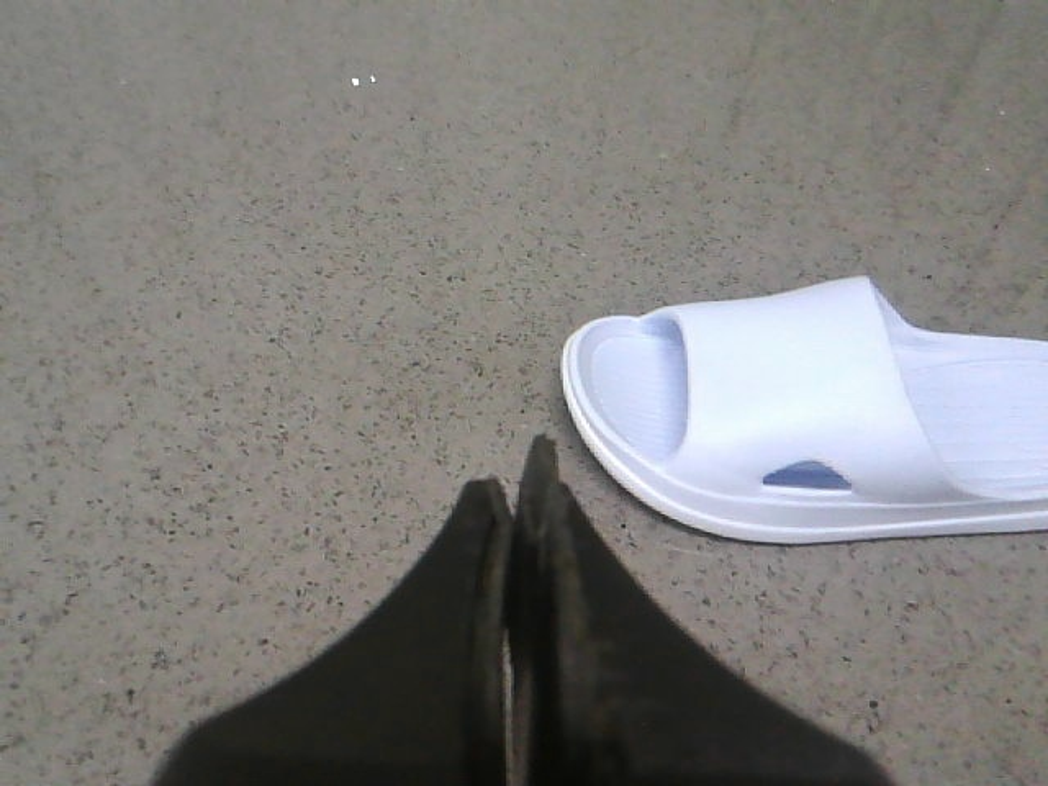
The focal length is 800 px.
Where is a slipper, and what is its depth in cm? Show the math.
Pixel: (803, 416)
Endpoints: (801, 290), (814, 540)
Span in pixels = sqrt((814 - 801)^2 + (540 - 290)^2) = 250 px
True span: about 9.6 cm
Depth = focal length * true span / span in pixels = 800 * 9.6 / 250 = 30.7 cm
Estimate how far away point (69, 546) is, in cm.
29.7
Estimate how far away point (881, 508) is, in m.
0.291
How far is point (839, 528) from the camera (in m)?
0.297
